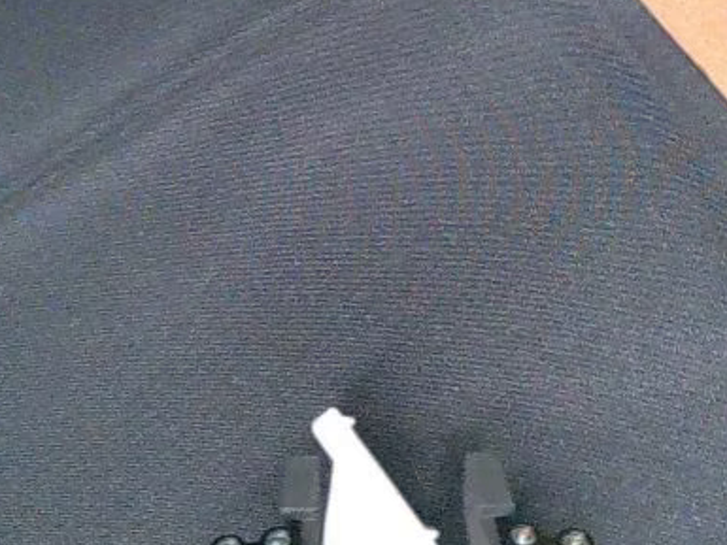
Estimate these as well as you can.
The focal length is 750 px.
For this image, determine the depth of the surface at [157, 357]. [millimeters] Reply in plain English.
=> Seen from the camera, the surface at [157, 357] lies at a depth of 205 mm.
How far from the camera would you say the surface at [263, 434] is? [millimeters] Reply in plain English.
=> Seen from the camera, the surface at [263, 434] lies at a depth of 200 mm.
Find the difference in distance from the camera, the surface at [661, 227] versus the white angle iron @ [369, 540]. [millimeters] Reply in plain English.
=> The distance from the camera to the surface at [661, 227] exceeds that to the white angle iron @ [369, 540] by 42 mm.
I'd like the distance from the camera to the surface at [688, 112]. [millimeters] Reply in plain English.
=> The z-distance from the camera to the surface at [688, 112] is 216 mm.
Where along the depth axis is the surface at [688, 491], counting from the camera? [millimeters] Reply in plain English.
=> Relative to the camera, the surface at [688, 491] sits at a depth of 196 mm.
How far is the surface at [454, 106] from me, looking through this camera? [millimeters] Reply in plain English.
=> In this image, the depth of the surface at [454, 106] is roughly 218 mm.
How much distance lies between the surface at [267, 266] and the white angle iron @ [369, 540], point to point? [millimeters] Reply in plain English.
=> From the surface at [267, 266] to the white angle iron @ [369, 540] it is 79 mm.
